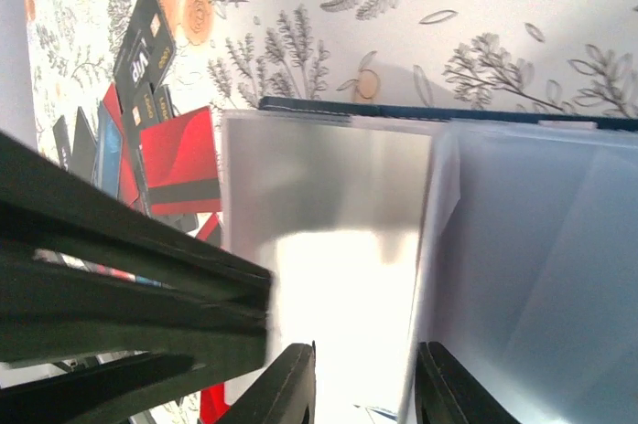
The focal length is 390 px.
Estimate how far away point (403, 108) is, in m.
0.12
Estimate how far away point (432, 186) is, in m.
0.11
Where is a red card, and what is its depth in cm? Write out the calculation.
Position in the image: (178, 143)
Opposite edges: (174, 118), (185, 213)
Size in the image = sqrt((185 - 174)^2 + (213 - 118)^2) = 96 px
True size ≈ 5.5 cm
Distance = focal length * true size / size in the image = 390 * 5.5 / 96 = 22.3 cm
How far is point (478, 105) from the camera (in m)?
0.10
